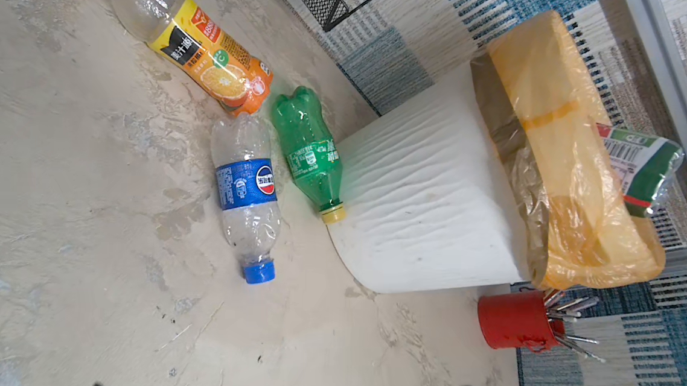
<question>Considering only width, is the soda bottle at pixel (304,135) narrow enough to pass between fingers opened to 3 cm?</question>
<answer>No.</answer>
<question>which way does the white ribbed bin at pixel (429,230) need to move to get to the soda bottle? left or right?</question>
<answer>Left.</answer>
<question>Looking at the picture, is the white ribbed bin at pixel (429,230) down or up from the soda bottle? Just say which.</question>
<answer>Down.</answer>
